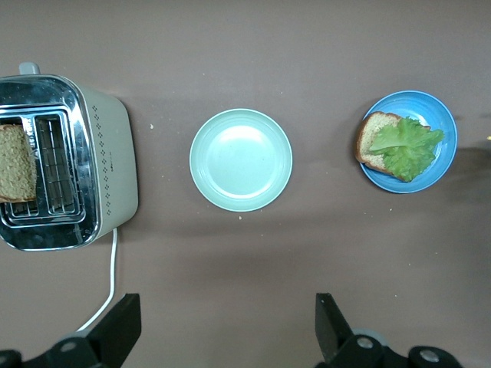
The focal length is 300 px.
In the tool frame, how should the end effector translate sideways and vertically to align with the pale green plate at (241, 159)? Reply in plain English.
Aligning the claw with the pale green plate at (241, 159) in the gripper's frame takes 0.003 metres to the left and 0.080 metres up.
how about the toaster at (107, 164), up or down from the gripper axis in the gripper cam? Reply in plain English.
To line up on the toaster, the camera view shows the gripper should go up.
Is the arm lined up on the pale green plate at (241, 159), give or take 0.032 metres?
No
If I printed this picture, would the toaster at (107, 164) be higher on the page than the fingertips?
Yes.
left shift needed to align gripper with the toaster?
Yes
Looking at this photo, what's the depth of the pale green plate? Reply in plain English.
Along the camera's viewing axis, the pale green plate is 0.587 metres out.
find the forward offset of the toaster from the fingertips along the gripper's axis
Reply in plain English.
The remaining forward travel before the fingers are even with the toaster is 0.300 metres.
